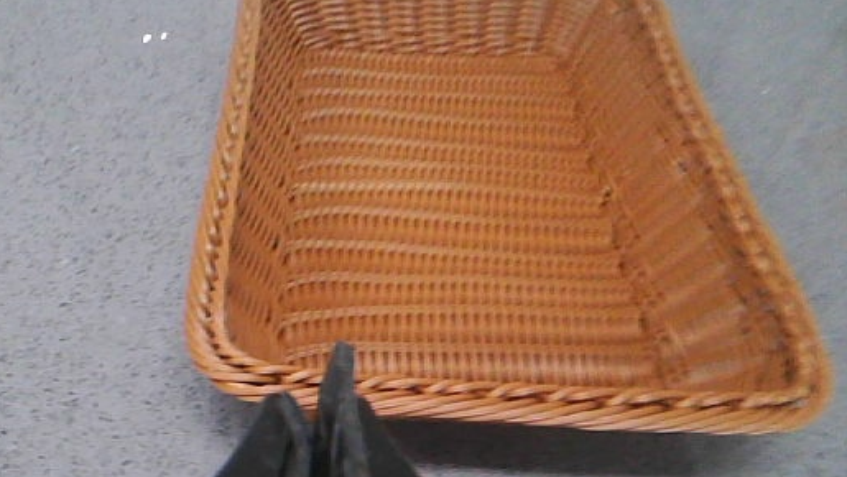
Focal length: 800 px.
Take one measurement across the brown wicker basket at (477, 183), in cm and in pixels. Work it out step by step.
Real size ≈ 24.2 cm
Opposite edges: (212, 167), (752, 201)
Size in the image = √((752 − 212)² + (201 − 167)²) = 541 px
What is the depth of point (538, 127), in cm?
47.9
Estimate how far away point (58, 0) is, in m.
0.569
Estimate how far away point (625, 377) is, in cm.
36.0
